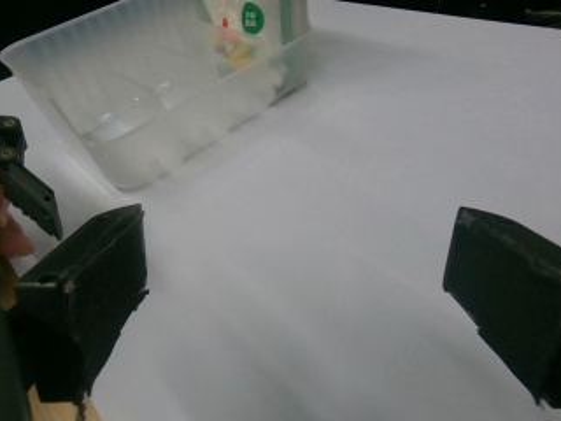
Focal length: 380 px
Please tell me whether the spot at (546,164) or the spot at (125,274) is farther from the camera. Tell me briefly.
=> The more distant is the spot at (546,164).
Please tell me whether the spot at (356,151) or the spot at (383,207) is farther from the camera. Tell me briefly.
=> The more distant is the spot at (356,151).
Please tell me whether the tub located at (149,97) or the spot at (511,265) is farther from the camera. Tell me briefly.
=> The more distant is the tub located at (149,97).
Please tell me whether the spot at (304,62) or the spot at (188,120) is farther from the camera. Tell me briefly.
=> The more distant is the spot at (304,62).
